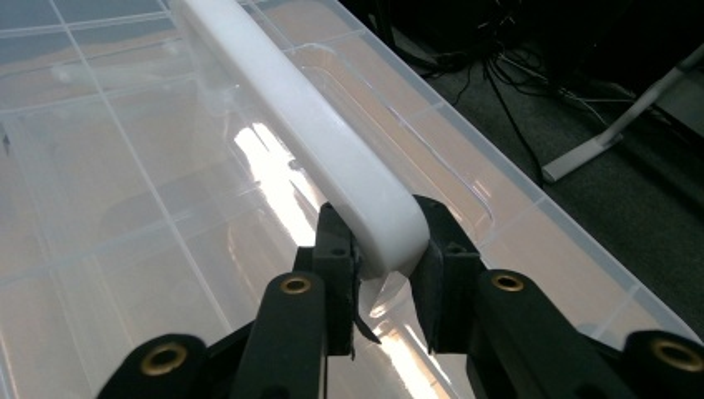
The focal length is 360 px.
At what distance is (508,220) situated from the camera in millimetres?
324

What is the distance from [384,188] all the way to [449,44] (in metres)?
1.651

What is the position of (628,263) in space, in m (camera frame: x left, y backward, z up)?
(-0.913, -1.180, -0.212)

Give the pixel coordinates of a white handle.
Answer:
(316, 142)

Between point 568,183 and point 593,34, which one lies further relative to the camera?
point 593,34

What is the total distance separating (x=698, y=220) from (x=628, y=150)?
34.9 cm

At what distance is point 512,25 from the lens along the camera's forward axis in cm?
163.2

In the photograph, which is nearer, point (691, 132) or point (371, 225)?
point (371, 225)

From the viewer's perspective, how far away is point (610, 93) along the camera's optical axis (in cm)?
166.7

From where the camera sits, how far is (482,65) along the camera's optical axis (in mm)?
1636

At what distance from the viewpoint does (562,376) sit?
5.0 cm

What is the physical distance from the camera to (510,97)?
1.563 meters

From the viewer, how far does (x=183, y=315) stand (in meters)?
0.236

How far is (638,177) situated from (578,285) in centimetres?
146.3

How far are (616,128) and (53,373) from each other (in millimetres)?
1709

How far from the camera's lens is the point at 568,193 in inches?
51.57

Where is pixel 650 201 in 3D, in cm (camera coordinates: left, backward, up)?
(-112.3, -134.7, -1.0)

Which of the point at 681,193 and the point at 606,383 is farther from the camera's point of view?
the point at 681,193
